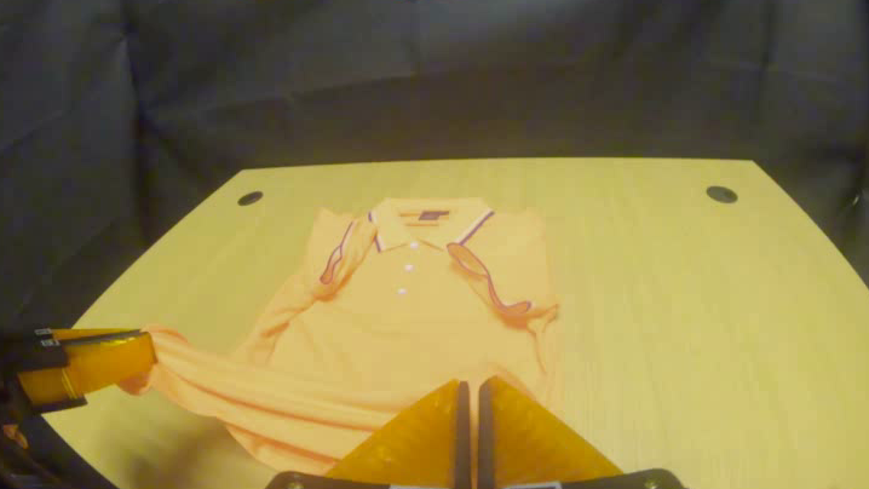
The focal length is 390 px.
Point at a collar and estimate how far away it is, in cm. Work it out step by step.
Position in the image: (396, 214)
Opposite edges: (376, 225), (486, 219)
Size in the image = √((486 − 376)² + (225 − 219)²) = 110 px
Real size ≈ 15.1 cm
Distance = focal length × real size ÷ size in the image = 390 × 15.1 ÷ 110 = 53.5 cm
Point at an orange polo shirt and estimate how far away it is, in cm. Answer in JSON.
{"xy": [412, 308], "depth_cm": 38.9}
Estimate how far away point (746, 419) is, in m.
0.217
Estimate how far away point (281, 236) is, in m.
0.527
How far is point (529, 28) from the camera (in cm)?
56.9
